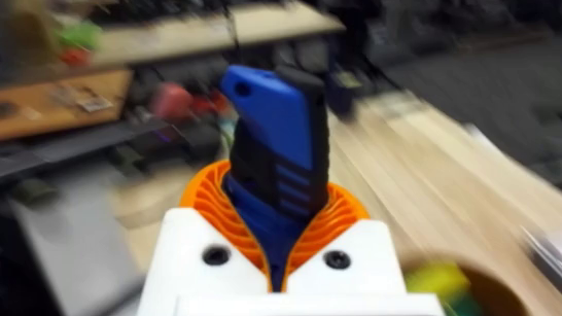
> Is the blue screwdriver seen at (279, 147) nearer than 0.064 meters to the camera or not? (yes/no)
no
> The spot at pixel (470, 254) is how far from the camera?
0.471 meters
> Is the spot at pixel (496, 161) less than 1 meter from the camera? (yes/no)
yes
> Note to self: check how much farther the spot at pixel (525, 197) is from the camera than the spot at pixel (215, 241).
0.415 meters
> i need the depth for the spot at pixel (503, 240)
0.481 meters
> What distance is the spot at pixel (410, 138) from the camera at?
0.665 meters
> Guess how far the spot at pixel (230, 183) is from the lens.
0.155 meters
